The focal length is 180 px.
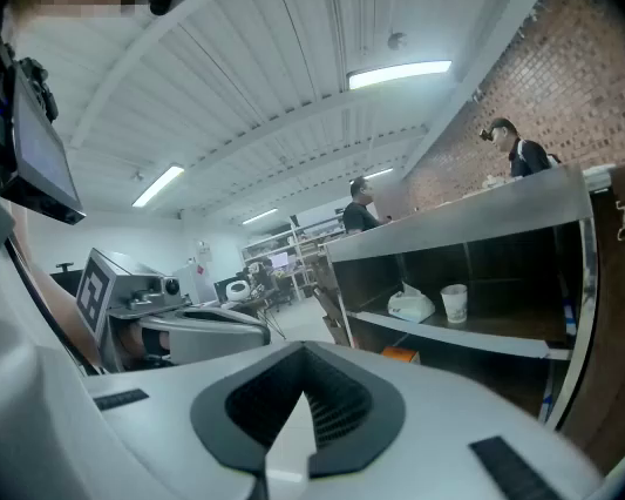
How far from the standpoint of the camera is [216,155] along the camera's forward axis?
2159 millimetres

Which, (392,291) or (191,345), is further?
(392,291)

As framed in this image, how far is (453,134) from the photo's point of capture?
6.620ft

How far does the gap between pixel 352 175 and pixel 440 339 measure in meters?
4.184

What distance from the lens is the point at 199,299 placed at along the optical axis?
2.852 metres

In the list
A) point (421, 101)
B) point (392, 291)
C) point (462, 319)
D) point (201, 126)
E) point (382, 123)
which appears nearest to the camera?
point (462, 319)

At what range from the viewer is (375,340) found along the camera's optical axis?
0.759m

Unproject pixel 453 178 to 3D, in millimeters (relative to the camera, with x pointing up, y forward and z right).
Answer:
(1212, 2450, 2415)

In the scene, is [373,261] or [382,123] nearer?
[373,261]

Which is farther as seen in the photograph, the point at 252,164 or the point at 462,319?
the point at 252,164

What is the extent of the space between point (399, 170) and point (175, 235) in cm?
560.1

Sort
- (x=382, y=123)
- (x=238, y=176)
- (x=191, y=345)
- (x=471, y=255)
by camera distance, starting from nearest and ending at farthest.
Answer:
1. (x=191, y=345)
2. (x=471, y=255)
3. (x=382, y=123)
4. (x=238, y=176)

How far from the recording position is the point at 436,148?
100.77 inches

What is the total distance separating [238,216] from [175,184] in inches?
84.94

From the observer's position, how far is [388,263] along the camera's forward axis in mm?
878

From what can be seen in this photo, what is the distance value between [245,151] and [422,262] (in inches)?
105.01

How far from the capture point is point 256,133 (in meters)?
2.005

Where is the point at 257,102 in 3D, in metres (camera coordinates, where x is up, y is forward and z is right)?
(1.641, 1.572, -0.603)

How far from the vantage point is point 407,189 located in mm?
4105

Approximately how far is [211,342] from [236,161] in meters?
3.021

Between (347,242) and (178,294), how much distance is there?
509 mm

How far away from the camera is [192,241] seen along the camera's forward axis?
3.501m

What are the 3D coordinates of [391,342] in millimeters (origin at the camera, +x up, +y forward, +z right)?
(-455, 777, 391)
